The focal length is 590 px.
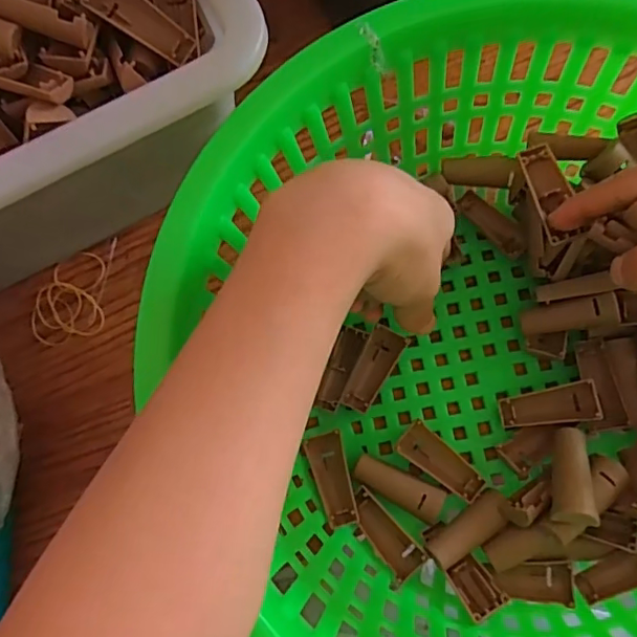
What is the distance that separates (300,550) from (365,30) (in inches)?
9.50

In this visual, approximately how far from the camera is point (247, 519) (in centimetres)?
18.7

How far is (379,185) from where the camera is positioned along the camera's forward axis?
0.206m

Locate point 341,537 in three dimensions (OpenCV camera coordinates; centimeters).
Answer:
(1.2, 11.6, 31.0)

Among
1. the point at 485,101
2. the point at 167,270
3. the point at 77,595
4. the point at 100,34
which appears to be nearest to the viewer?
the point at 77,595

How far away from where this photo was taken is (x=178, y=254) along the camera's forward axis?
250mm

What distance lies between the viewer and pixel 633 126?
11.75 inches

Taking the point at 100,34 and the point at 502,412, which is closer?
the point at 100,34

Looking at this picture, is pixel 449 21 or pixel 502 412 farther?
pixel 502 412

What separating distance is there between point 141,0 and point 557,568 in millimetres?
347

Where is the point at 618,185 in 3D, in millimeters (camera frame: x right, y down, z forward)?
(128, -57, 251)

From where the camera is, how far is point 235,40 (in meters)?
0.265

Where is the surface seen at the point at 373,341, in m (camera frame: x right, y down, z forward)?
(0.032, 0.013, 0.336)

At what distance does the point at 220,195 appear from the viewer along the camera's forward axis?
10.27 inches

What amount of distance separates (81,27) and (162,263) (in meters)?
0.110

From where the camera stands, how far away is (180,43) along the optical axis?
28.0 cm

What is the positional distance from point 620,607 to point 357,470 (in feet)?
0.470

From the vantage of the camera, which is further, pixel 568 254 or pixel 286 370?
pixel 568 254

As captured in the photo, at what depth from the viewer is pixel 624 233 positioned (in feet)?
0.831

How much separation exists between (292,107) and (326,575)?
0.713ft

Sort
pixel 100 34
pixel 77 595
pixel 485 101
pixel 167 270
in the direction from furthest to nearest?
pixel 485 101
pixel 100 34
pixel 167 270
pixel 77 595

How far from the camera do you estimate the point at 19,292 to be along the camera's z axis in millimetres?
377

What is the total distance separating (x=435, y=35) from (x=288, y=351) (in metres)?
0.181
